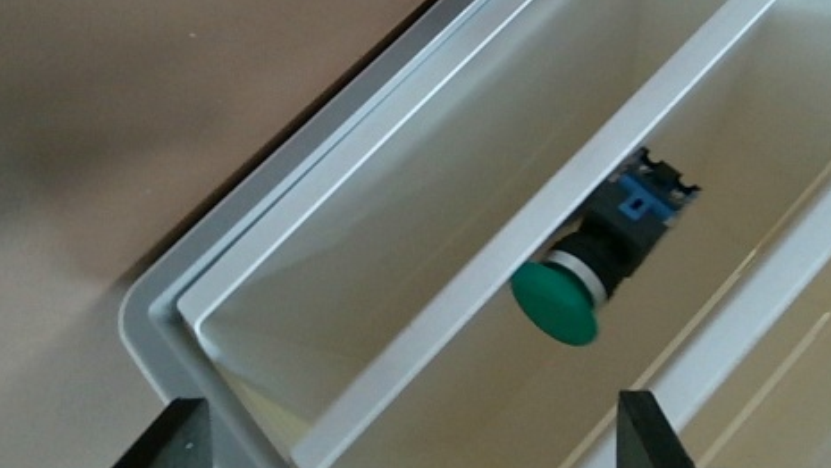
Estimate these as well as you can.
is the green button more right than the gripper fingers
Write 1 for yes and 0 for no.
1
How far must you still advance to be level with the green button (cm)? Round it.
10
